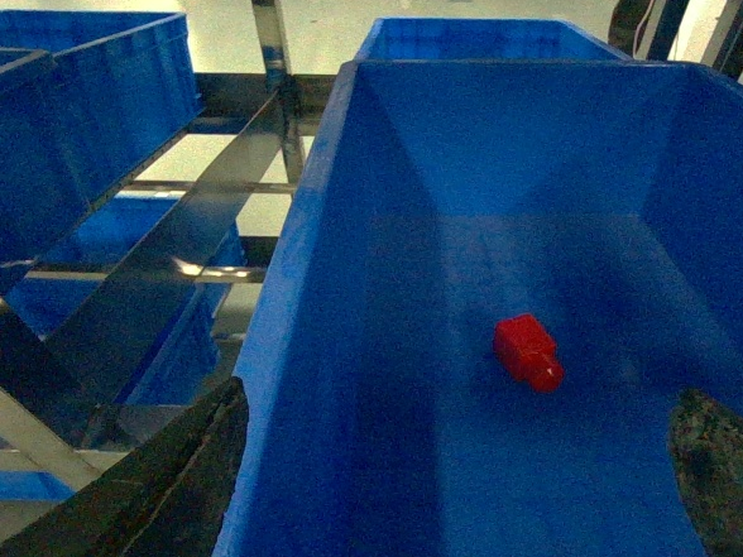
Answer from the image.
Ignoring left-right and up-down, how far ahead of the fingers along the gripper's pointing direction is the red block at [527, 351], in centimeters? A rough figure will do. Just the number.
22
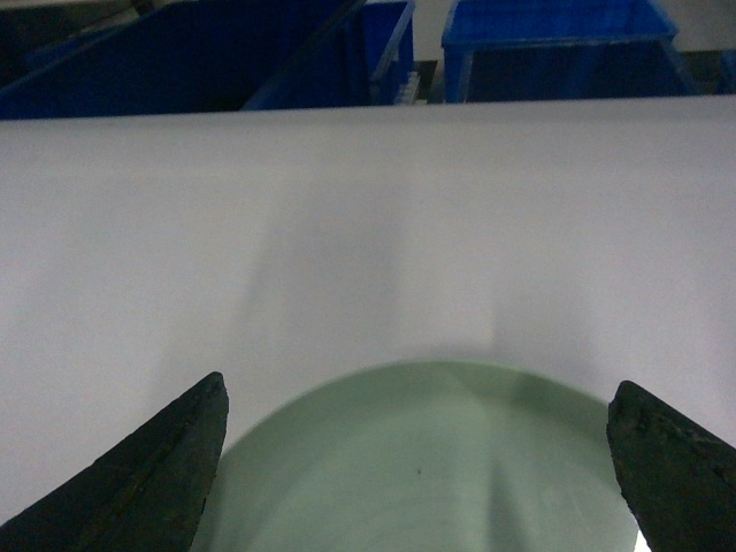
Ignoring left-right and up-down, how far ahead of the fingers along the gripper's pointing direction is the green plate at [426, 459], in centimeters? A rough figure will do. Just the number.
3
